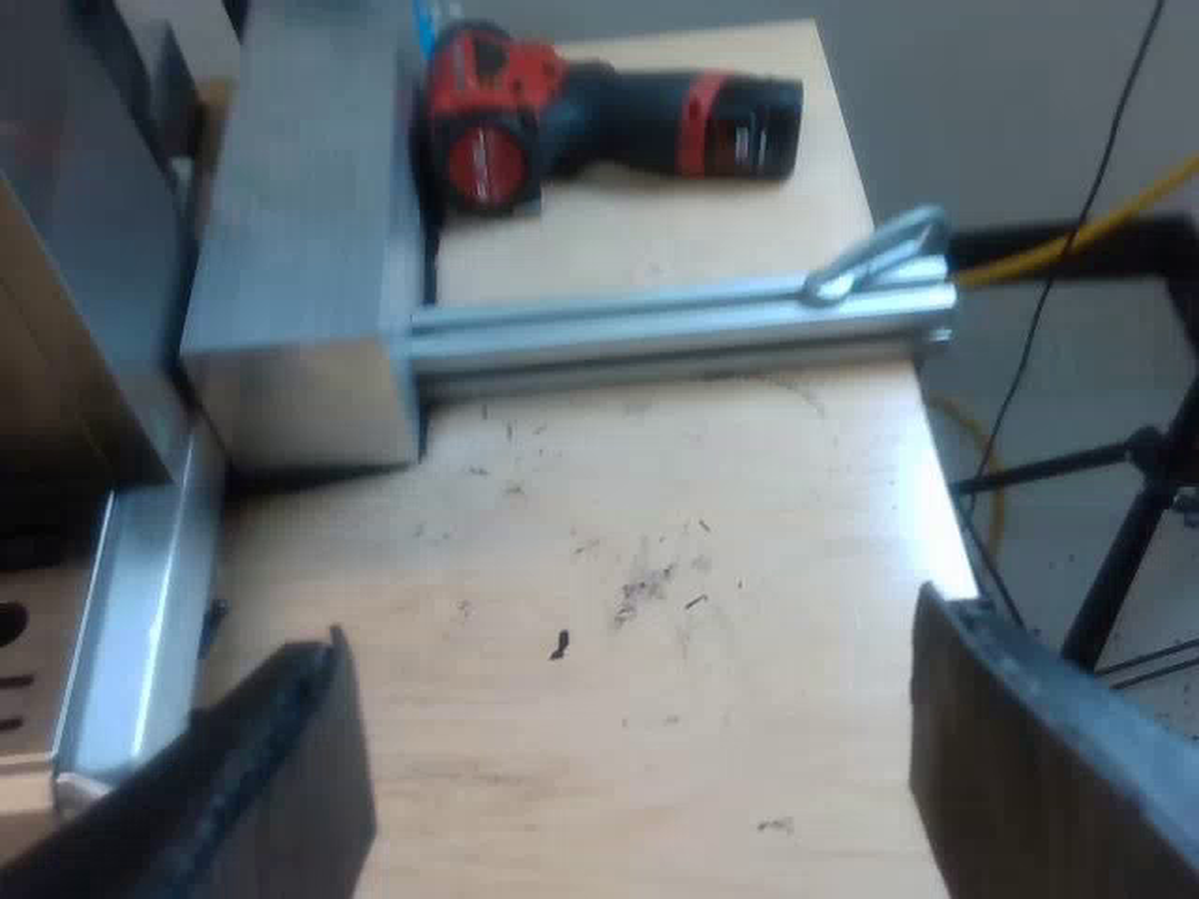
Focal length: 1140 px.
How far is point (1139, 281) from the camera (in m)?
1.659
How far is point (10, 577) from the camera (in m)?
0.408
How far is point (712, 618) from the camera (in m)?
0.445
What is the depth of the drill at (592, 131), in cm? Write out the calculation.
Real size ≈ 18.7 cm
Edges: (419, 112), (795, 154)
Size in pixels = √((795 - 419)² + (154 - 112)²) = 378 px
Distance from the camera = focal length × real size / size in pixels = 1140 × 18.7 / 378 = 56.4 cm
